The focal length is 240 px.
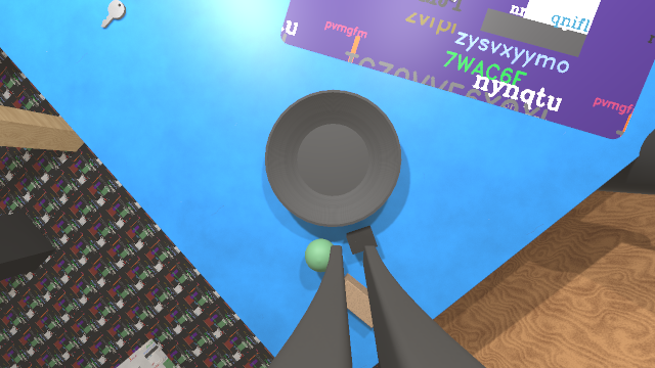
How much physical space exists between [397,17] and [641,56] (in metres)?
0.280

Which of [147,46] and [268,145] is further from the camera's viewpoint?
[147,46]

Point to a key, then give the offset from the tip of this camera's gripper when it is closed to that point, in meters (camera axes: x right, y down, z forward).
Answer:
(115, 12), offset (-0.300, -0.266, 0.209)

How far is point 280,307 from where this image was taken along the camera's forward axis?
322mm

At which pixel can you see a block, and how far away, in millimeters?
(360, 239), 290 millimeters

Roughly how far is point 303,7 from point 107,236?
1.655 metres

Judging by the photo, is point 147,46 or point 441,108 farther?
point 147,46

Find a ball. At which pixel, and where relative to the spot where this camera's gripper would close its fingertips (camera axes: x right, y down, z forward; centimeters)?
[318, 255], offset (-2.2, 4.9, 16.3)

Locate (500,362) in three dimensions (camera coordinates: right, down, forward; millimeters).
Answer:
(283, 292, 385)

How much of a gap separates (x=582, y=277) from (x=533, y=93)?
1.127 ft

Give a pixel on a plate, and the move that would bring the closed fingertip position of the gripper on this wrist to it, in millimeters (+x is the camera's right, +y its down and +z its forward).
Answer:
(333, 157), offset (-5, -67, 191)

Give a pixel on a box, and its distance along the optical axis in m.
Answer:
(357, 300), 0.289 m

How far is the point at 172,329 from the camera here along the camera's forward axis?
1312mm

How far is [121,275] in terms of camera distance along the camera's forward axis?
1323mm

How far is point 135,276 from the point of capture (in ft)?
4.317

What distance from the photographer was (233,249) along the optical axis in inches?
12.76

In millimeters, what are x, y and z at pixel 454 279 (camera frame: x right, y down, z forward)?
(162, 122, 300)

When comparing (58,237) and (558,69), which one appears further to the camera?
(58,237)

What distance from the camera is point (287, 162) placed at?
11.88 inches

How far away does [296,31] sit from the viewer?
0.992 ft

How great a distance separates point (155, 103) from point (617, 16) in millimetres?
577

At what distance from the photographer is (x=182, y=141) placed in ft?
1.060
